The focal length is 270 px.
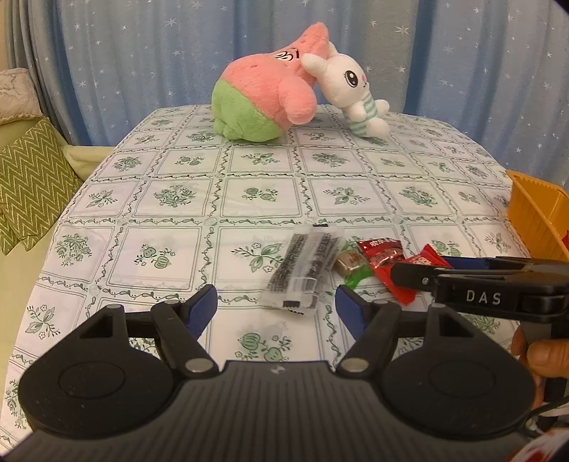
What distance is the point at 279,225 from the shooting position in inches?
10.40

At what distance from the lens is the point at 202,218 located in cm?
26.7

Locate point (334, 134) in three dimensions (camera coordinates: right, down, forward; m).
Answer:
(0.099, -0.157, 0.440)

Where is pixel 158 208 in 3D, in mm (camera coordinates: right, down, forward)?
(-132, -19, 274)

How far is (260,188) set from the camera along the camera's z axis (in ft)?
1.01

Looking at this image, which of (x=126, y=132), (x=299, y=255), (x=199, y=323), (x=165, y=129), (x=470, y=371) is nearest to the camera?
(x=470, y=371)

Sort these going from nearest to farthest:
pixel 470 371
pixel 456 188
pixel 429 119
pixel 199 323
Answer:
pixel 470 371 → pixel 199 323 → pixel 456 188 → pixel 429 119

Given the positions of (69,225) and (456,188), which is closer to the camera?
(69,225)

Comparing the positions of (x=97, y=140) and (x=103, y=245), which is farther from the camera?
(x=97, y=140)

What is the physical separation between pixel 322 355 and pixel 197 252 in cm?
14.0

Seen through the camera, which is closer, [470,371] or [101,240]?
[470,371]

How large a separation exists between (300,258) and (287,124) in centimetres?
22.3

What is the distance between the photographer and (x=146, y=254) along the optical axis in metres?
0.23

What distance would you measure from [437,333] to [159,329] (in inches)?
3.50

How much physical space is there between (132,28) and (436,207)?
3.089 feet

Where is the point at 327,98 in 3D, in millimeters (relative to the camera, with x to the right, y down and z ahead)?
(81, -203, 389)

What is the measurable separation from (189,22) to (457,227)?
2.627 feet

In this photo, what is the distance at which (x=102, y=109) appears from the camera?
0.82 meters

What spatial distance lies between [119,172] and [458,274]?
15.91 inches

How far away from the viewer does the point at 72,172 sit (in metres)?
0.80

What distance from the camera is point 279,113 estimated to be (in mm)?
336

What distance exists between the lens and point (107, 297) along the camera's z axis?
0.623 feet

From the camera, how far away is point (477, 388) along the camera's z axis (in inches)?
1.60
